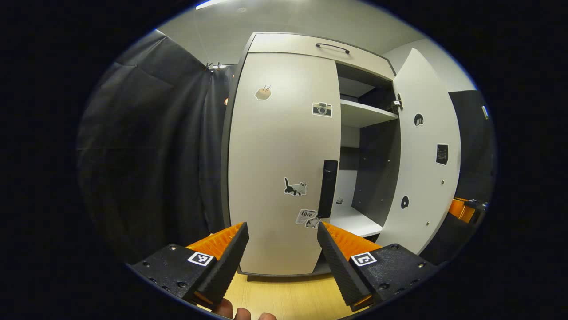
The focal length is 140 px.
Q: How far back is the shelf at (366, 116) relative to pixel (306, 72), as seen by the camera?
A: 12.4 cm
Q: Range to pixel (167, 171)?
A: 57.5 cm
Q: Find the depth of the shoe cabinet at (284, 146).
A: 30.3 cm
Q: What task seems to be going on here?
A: The gripper seems to be being used to open or close a cabinet door.
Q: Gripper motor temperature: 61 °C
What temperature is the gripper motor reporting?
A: 61 °C
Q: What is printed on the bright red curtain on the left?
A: The curtain-like sheet on the left is black, not red, and no print is visible on it.
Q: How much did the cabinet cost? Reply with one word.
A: Unknown
